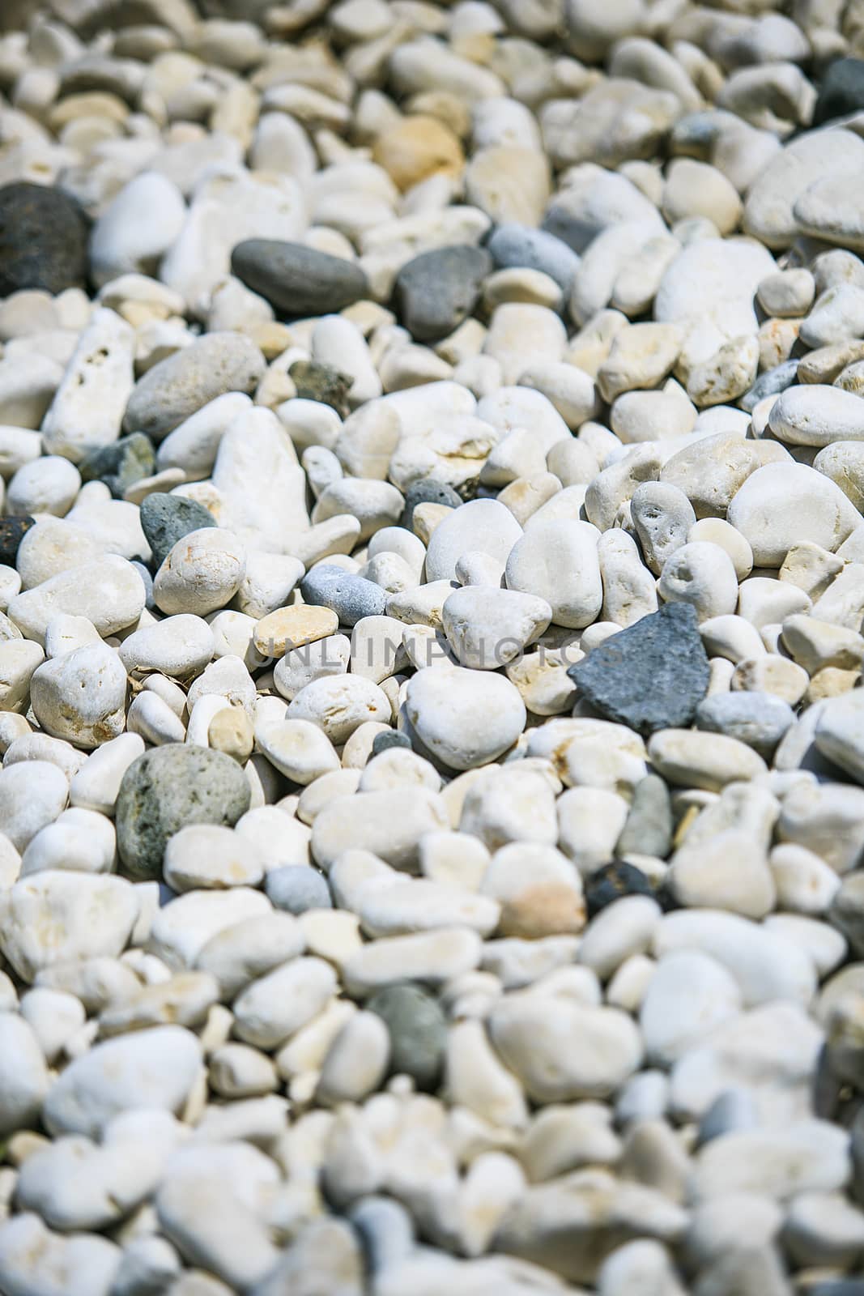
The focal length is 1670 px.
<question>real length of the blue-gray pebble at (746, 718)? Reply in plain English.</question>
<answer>It comes to about 1.0 inches.</answer>
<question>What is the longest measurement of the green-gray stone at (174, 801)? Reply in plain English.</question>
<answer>It comes to about 1.5 inches.</answer>
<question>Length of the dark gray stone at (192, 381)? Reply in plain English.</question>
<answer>It measures roughly 2.1 inches.</answer>
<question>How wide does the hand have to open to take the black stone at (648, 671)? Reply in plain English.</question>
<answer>Around 1.4 inches, I'd say.</answer>
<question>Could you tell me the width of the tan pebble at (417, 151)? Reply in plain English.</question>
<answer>Around 1.5 inches across.</answer>
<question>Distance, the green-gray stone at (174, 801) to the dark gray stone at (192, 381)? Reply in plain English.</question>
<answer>7.7 inches or so.</answer>
